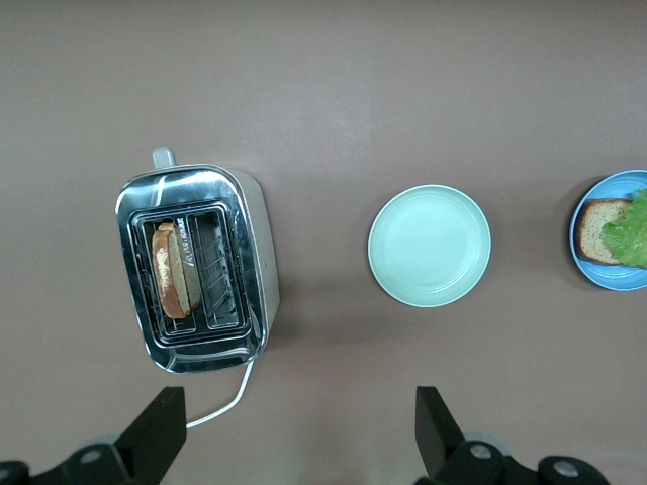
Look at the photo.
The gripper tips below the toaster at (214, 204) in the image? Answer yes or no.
Yes
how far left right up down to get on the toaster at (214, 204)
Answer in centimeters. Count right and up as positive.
[-12, 9]
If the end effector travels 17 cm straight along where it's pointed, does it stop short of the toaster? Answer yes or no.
Yes
